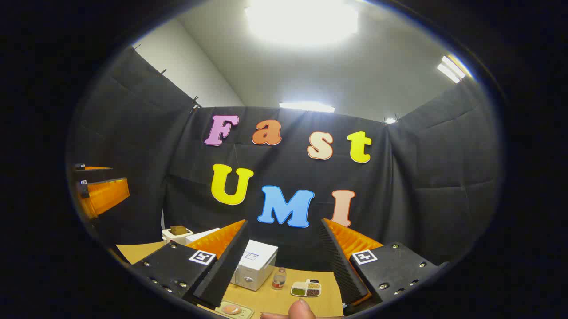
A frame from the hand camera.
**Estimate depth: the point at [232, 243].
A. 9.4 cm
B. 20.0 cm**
A.

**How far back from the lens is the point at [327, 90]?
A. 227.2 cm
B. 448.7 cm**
A.

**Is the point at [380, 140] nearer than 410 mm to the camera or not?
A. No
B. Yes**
A.

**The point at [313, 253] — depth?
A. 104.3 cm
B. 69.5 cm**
B.

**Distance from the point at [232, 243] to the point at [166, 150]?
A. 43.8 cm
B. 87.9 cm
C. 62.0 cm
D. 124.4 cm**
D.

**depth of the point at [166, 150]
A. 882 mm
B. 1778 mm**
A.

